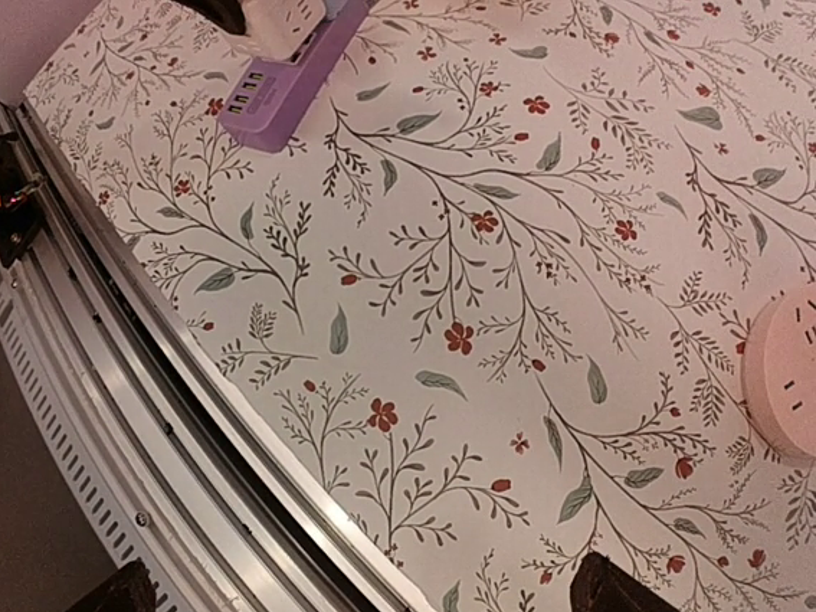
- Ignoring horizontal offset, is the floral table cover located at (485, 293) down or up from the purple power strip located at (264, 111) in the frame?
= down
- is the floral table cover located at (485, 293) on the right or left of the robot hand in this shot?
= right
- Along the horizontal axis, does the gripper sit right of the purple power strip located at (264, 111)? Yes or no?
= Yes.
